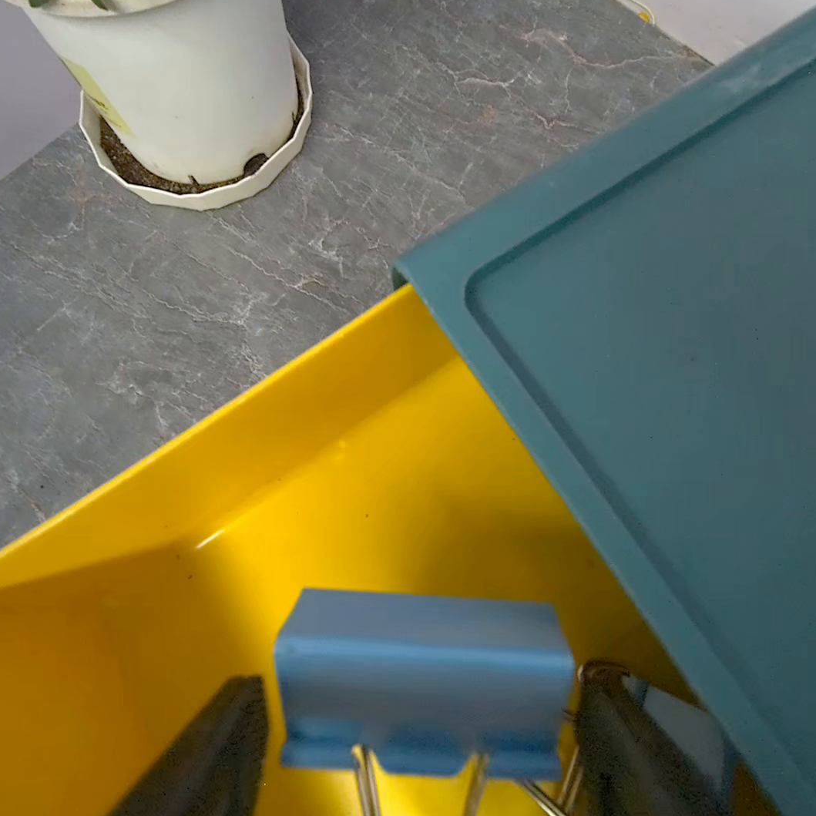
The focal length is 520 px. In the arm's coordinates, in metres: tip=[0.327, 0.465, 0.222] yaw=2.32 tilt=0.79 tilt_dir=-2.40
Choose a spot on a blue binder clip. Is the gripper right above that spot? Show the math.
Blue binder clip: at (423, 654)
Where the gripper would land: (419, 712)
Offset right in the picture ≈ 0.000 m
Offset up in the picture ≈ 0.011 m
Picture right, in the arm's axes = (cos(yaw), sin(yaw)) = (cos(2.32), sin(2.32)) = (-0.681, 0.732)
Picture up, in the arm's axes = (-sin(yaw), cos(yaw)) = (-0.732, -0.681)
Move = offset right × picture right + offset up × picture up = 0.000 × (-0.681, 0.732) + 0.011 × (-0.732, -0.681) = (-0.008, -0.007) m
Goal = tip + move = (0.327, 0.465) + (-0.008, -0.007) = (0.319, 0.458) m
Distance to move = √((-0.008)² + (-0.007)²) = 0.011 m
Lined up (within 0.02 m)? 0.011 < 0.02, so yes
